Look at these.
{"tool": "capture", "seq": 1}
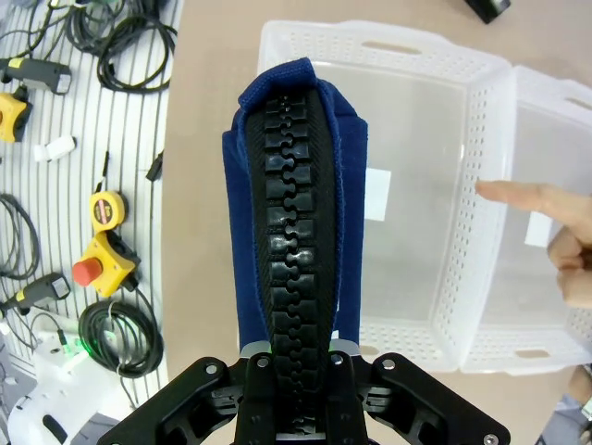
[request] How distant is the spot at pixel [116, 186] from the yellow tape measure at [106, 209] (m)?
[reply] 0.053 meters
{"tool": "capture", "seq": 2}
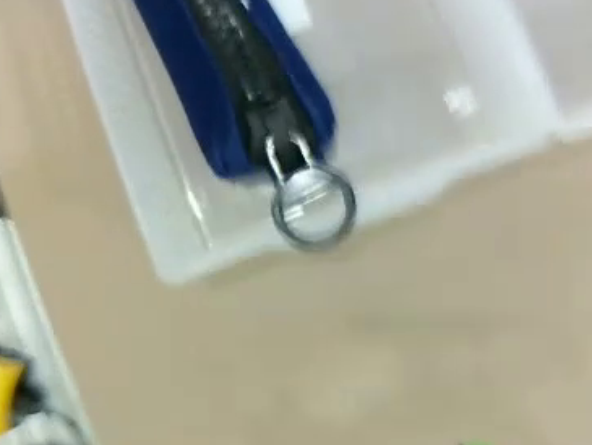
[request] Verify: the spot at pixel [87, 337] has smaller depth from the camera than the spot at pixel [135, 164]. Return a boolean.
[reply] false
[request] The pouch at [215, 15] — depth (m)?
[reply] 0.272 meters
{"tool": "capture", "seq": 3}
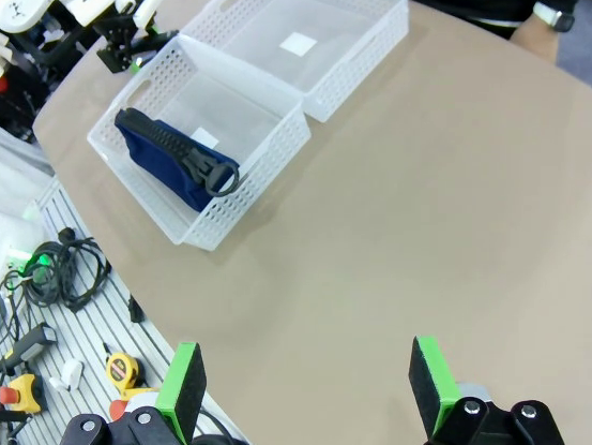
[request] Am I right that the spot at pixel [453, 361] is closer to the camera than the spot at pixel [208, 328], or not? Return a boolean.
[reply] true
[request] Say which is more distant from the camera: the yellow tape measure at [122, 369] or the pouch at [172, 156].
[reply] the yellow tape measure
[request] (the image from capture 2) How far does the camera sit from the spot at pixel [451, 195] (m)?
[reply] 0.356 meters
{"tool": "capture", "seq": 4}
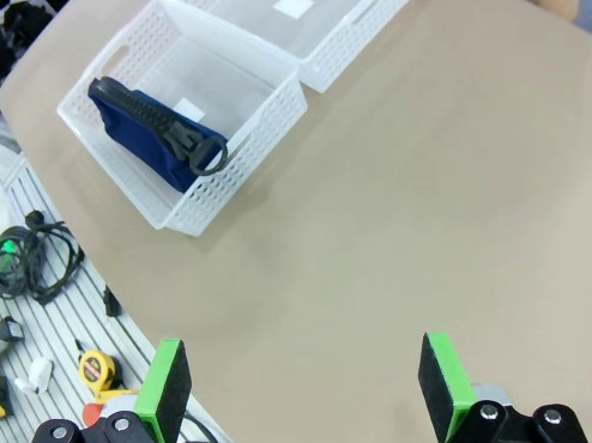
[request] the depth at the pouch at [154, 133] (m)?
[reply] 0.425 meters
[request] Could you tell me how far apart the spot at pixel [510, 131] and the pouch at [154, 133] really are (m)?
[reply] 0.363 meters
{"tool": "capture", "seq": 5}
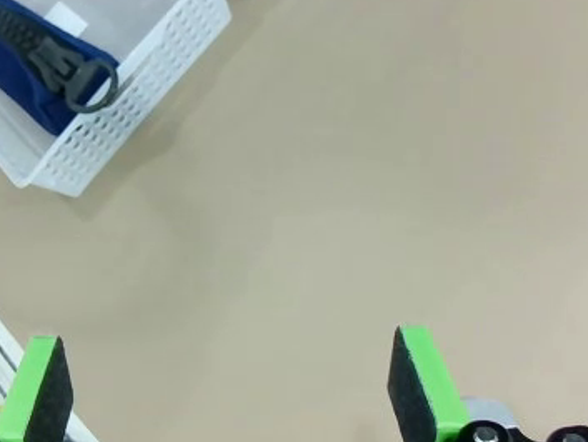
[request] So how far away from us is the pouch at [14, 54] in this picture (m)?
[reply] 0.403 meters
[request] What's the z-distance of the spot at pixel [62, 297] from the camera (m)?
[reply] 0.441 meters
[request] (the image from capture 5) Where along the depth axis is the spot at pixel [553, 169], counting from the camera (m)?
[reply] 0.388 meters
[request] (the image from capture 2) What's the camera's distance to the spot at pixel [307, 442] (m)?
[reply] 0.358 meters
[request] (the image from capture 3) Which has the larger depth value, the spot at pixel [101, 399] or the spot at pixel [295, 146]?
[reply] the spot at pixel [101, 399]
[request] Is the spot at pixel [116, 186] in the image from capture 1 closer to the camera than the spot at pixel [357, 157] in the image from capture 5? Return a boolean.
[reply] false
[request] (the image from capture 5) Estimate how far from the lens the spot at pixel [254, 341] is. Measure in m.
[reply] 0.404 meters
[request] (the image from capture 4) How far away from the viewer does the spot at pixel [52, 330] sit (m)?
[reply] 0.680 meters
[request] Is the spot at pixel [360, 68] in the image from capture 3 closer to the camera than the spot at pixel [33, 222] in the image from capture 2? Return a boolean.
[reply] false
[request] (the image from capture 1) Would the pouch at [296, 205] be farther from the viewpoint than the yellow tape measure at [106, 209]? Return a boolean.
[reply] false
